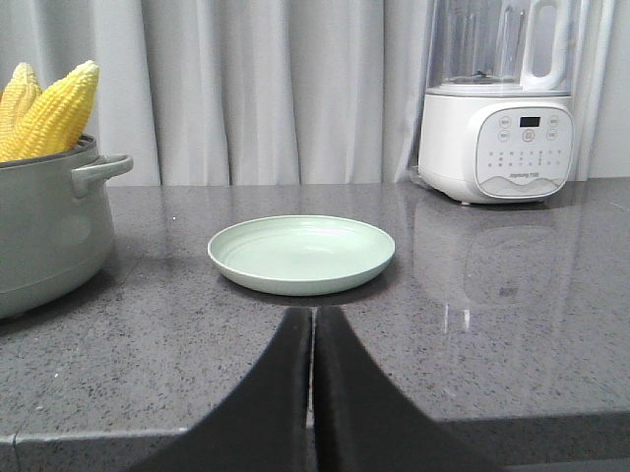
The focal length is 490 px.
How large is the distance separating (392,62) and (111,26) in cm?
46.3

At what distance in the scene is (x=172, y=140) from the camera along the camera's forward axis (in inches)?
33.96

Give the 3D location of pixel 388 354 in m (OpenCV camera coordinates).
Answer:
(0.055, 0.099, 0.363)

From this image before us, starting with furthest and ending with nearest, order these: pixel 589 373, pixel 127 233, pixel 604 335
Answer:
pixel 127 233 → pixel 604 335 → pixel 589 373

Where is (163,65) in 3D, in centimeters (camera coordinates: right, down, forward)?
(-25.2, -26.3, 82.3)

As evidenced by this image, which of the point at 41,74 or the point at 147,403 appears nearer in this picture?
the point at 147,403

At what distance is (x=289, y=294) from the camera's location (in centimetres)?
43.3

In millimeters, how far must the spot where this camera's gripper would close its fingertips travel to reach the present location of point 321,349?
24

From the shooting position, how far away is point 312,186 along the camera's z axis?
87.7 centimetres

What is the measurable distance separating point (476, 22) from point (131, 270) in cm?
60.5

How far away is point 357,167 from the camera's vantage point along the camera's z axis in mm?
890

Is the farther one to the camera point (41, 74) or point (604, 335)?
point (41, 74)

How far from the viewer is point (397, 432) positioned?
68 millimetres

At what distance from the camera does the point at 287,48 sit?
0.81 m

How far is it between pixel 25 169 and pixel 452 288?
379 mm

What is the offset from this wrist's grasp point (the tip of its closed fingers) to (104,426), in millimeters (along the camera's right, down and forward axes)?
(-124, 91, 171)

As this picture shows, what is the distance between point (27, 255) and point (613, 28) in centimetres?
94.2

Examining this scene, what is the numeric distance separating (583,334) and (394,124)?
1.835 feet

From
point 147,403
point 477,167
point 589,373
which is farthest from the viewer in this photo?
point 477,167

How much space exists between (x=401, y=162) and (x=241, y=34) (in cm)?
35.4

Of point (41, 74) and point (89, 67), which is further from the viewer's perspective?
point (41, 74)

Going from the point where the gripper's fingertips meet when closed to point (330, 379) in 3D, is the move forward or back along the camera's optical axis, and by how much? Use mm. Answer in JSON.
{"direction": "back", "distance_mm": 35}

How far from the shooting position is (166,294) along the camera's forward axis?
0.46 metres

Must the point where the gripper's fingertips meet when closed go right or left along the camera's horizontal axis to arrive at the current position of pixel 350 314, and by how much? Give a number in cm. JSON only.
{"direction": "right", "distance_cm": 3.1}

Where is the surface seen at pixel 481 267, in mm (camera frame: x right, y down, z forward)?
(176, 49, 518)

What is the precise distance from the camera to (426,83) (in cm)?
83.7

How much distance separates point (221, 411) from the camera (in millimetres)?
74
